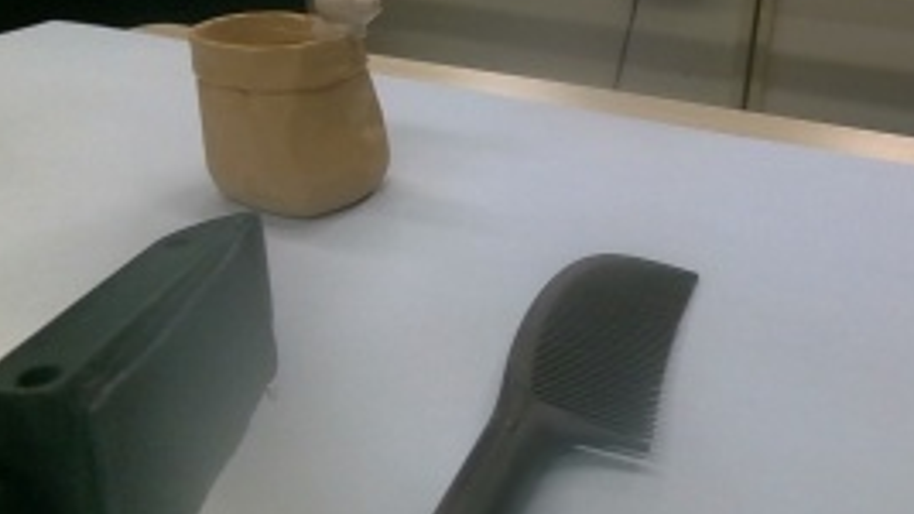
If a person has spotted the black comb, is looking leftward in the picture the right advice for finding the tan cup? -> yes
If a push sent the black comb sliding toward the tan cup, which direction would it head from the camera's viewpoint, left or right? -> left
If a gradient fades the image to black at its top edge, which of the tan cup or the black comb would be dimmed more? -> the tan cup
